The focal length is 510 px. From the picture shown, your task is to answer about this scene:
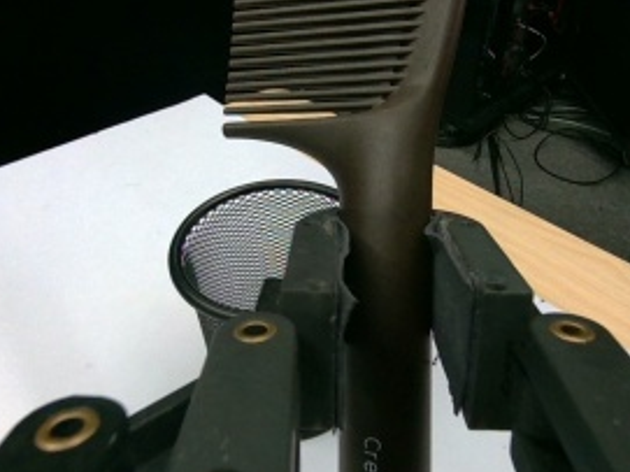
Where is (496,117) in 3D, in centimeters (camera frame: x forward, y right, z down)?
(163.0, 60.2, -39.3)

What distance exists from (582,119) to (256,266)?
5.829ft

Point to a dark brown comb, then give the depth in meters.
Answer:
[380,119], 0.081 meters

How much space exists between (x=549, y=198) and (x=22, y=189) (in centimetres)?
133.3

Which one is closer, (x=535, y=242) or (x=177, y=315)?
(x=177, y=315)

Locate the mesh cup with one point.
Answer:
(240,242)

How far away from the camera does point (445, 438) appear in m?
0.246

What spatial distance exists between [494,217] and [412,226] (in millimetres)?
345

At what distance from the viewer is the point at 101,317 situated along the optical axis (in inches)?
12.61

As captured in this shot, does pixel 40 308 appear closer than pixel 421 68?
No

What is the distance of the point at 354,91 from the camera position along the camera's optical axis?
0.272ft

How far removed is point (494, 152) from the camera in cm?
154.9

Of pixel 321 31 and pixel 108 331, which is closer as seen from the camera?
pixel 321 31

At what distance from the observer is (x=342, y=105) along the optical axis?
8.3 cm

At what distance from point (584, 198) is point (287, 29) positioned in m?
1.516

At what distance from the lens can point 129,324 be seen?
31.5cm

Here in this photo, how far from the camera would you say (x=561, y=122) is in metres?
1.694

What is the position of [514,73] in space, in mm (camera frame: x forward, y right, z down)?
(1664, 681, -554)

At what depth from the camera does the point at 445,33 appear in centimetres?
8.1
